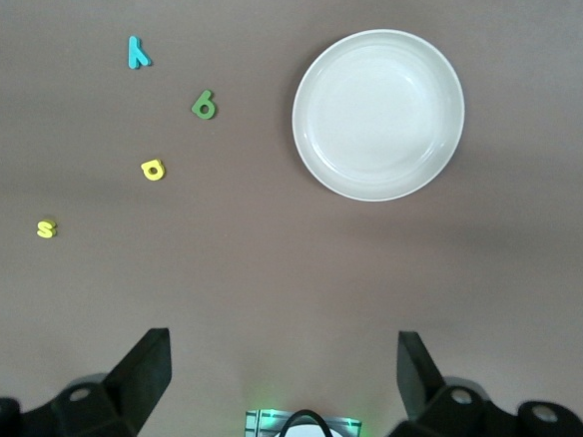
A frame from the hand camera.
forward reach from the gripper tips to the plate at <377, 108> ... 31.3 cm
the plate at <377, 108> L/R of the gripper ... Right
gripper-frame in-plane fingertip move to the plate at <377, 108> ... Right 9.1 cm, then up 13.3 cm
